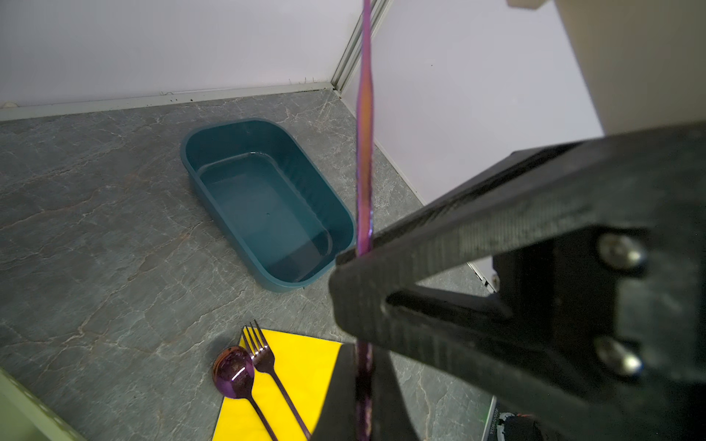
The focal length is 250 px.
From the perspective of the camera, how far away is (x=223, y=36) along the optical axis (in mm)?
415

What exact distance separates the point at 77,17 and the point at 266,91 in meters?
0.283

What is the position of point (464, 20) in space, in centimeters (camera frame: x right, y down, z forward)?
(21.4, -36.8, 49.5)

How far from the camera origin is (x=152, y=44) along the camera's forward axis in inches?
14.10

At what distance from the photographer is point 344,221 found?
0.397 metres

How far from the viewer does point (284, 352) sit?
0.314 metres

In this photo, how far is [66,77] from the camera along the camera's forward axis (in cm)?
32.3

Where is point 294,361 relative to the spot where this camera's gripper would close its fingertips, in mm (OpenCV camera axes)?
(-79, 120, 221)

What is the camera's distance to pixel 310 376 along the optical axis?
31.6 cm

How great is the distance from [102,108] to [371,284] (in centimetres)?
48.0

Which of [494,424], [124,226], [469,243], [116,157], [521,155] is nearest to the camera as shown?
[469,243]

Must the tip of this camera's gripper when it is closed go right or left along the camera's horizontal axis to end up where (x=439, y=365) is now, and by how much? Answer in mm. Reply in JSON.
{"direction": "right", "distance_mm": 22}

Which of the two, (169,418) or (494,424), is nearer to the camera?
(169,418)

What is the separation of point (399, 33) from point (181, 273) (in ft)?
2.051

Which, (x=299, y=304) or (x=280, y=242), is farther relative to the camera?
(x=280, y=242)

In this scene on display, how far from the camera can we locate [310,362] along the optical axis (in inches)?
12.73

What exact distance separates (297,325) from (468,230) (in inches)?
13.11

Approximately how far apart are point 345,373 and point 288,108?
0.552 meters

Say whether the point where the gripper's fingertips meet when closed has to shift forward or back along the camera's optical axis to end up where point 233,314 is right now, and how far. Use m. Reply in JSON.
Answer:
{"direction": "forward", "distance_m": 0.215}

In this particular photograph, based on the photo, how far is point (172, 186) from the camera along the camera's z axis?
343 mm

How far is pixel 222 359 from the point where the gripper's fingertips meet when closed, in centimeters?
24.0

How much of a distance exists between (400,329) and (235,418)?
0.299m

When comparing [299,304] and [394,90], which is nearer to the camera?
[299,304]

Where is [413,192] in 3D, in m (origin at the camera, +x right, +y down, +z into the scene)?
(0.140, -0.058, 0.626)

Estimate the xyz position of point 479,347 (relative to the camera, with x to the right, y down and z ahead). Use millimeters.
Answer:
(30, 30, 61)

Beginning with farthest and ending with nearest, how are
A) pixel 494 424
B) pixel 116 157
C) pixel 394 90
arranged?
pixel 394 90 > pixel 494 424 > pixel 116 157

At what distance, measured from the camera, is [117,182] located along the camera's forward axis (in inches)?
12.26
